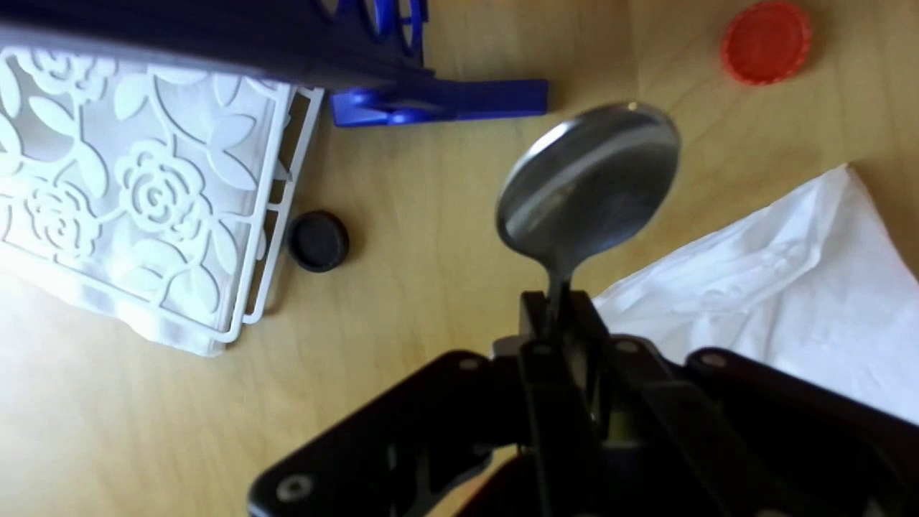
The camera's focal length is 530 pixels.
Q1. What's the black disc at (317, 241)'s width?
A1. 1.3 inches

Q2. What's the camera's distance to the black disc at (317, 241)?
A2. 10.6 inches

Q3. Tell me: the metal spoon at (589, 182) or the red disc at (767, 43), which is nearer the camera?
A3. The metal spoon

